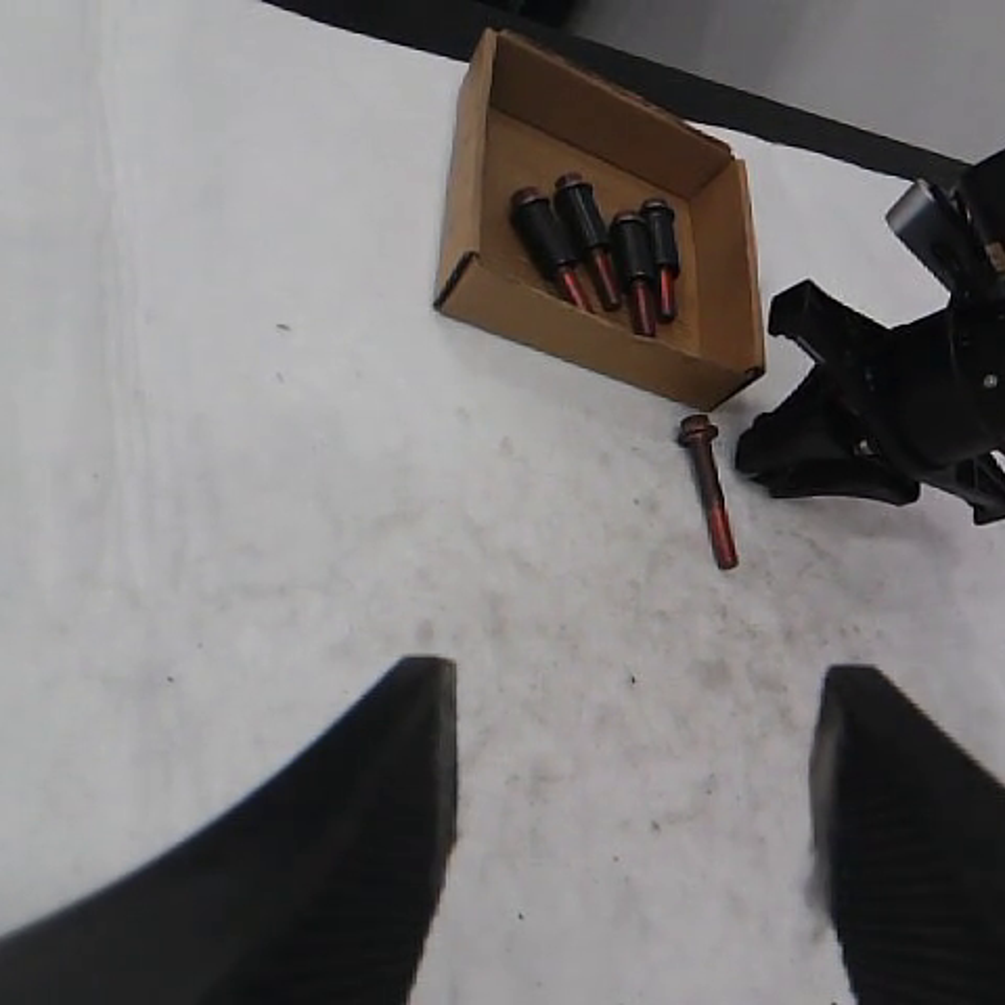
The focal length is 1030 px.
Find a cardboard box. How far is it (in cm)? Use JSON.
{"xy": [537, 120], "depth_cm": 54.5}
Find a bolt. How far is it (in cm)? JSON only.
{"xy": [696, 430], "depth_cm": 47.9}
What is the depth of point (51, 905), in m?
0.274
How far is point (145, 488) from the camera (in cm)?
34.3
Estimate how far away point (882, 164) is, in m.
0.749
